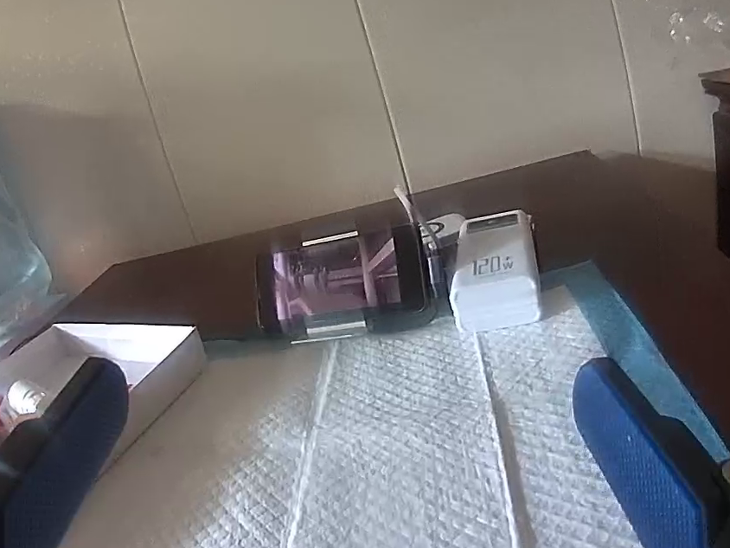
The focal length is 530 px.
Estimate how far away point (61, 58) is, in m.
0.864
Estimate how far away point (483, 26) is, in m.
0.755
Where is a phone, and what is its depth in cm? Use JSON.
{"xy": [343, 283], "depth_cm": 44.8}
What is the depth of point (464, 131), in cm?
80.7
